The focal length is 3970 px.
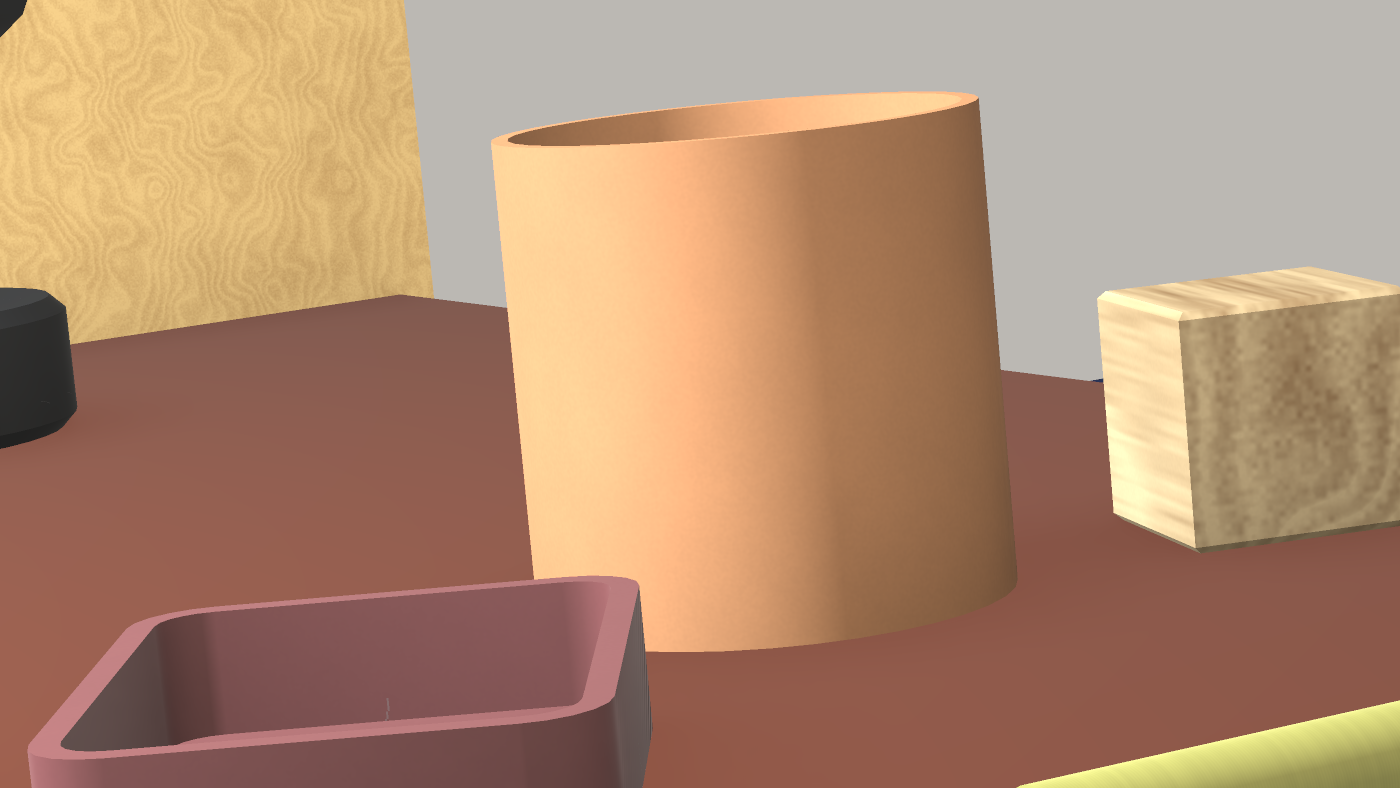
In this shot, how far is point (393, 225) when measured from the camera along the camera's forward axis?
1294 mm

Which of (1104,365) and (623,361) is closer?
(623,361)

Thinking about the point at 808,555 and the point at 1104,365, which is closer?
the point at 808,555

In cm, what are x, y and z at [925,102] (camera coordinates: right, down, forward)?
(4.2, -5.4, 73.7)

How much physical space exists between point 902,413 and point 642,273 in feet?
0.169

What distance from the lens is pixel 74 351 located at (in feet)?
4.007

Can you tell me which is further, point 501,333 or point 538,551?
point 501,333

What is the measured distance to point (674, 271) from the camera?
26.73 inches

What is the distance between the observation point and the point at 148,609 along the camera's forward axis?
2.550 feet

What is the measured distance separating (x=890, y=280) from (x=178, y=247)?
1.989ft

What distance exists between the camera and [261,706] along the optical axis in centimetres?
64.3

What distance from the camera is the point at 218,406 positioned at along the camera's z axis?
106.4cm

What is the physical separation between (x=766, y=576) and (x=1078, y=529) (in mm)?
107

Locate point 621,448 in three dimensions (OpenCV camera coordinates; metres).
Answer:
(-0.014, 0.009, 0.689)

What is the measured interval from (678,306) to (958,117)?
0.203 feet

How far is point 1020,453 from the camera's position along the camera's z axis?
0.867 meters

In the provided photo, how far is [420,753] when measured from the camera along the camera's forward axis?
0.539 metres
